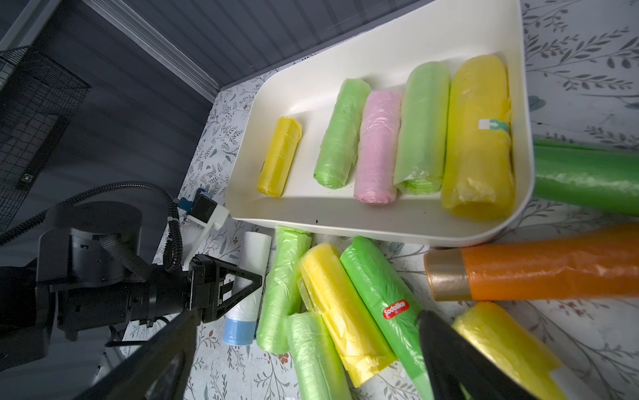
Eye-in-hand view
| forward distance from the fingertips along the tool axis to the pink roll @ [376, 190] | 17 cm |
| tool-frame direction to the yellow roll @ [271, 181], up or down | down |
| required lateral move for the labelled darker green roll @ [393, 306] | right |
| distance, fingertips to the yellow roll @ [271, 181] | 29 cm |
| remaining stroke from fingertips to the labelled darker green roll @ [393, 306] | 8 cm |
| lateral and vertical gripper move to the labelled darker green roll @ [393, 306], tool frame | right by 8 cm / down by 9 cm |
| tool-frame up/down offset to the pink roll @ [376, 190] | down by 2 cm |
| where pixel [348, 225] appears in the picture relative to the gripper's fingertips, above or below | above |
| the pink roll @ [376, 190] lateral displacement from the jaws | right by 7 cm |
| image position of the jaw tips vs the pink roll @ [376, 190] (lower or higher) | lower |
